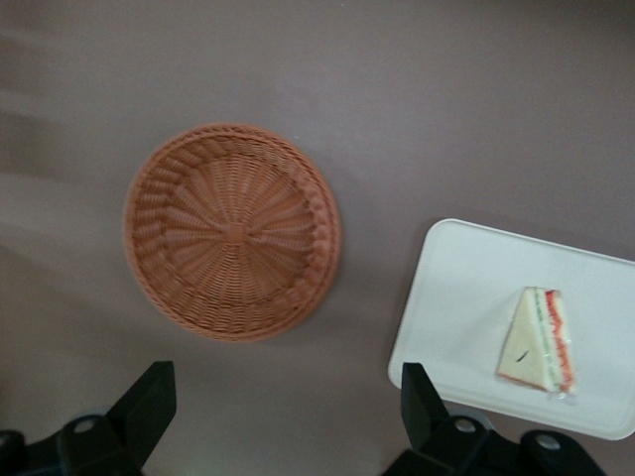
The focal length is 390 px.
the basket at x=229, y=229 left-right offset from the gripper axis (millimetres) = left 115
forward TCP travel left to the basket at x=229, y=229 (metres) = 0.39
